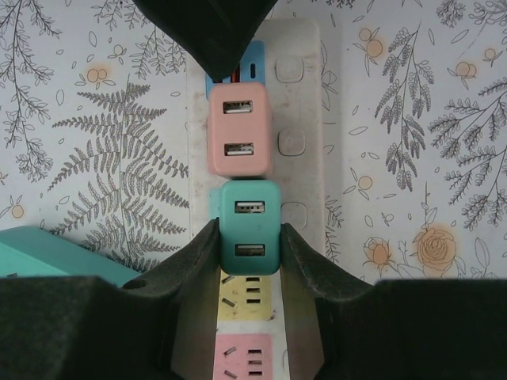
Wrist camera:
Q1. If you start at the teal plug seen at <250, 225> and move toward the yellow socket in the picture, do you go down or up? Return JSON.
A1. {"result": "down"}

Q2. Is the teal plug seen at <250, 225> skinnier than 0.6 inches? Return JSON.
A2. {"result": false}

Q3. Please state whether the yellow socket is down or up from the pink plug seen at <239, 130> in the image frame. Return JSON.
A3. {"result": "down"}

